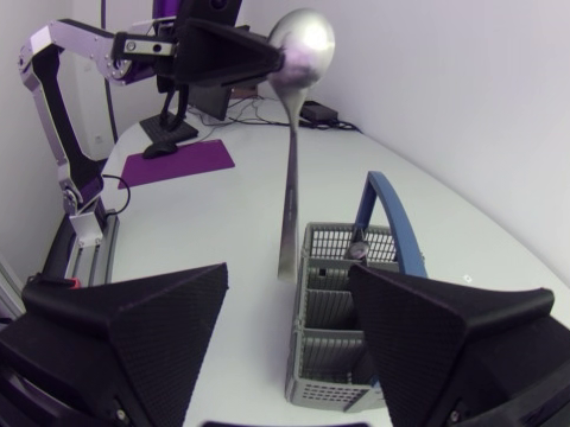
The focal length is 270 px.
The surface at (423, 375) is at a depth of 5 centimetres.
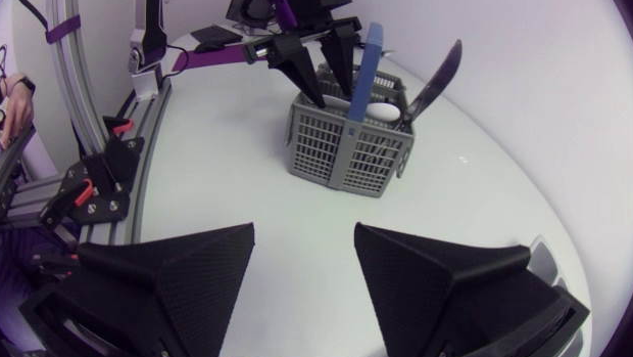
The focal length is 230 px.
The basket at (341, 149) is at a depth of 28 centimetres.
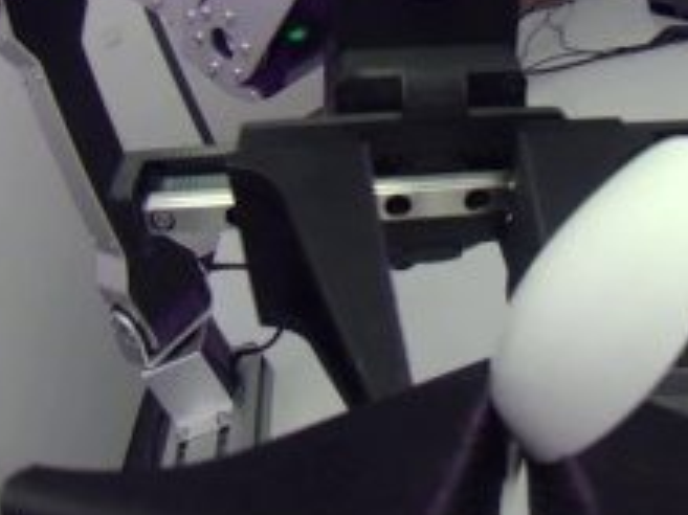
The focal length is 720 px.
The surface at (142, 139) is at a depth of 309 centimetres.
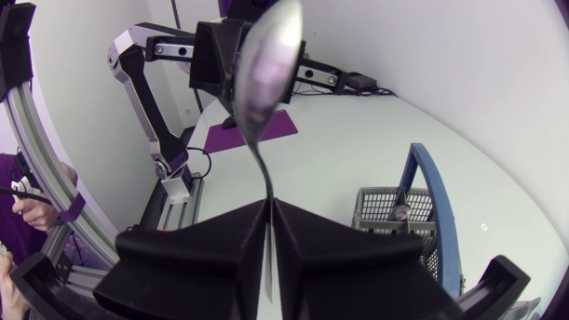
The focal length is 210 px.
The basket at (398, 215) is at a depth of 26 centimetres.
